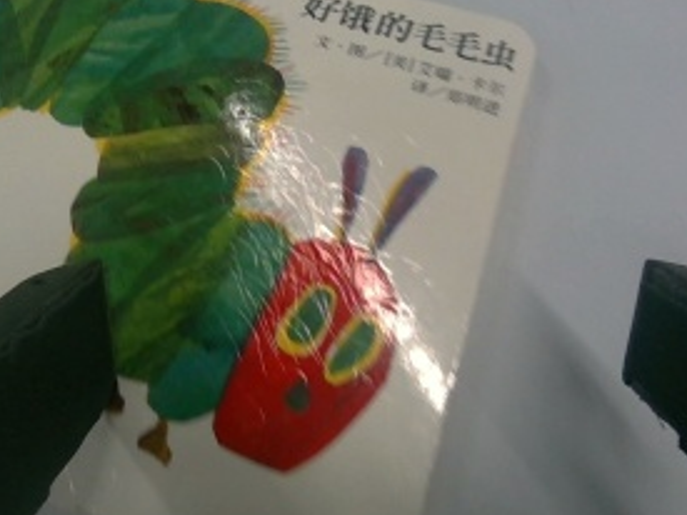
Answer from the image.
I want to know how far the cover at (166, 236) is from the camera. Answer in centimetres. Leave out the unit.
10.7
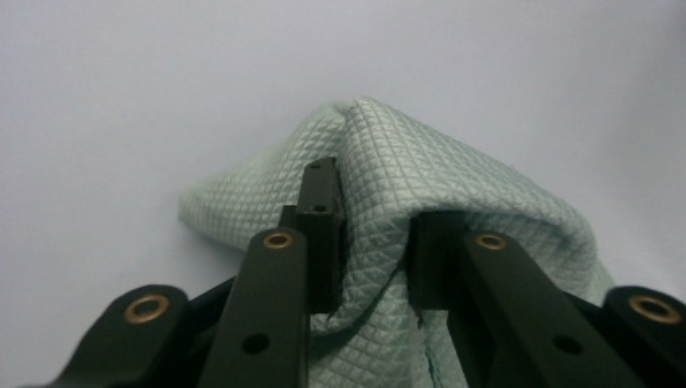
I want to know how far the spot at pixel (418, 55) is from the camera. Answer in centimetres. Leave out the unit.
20.8
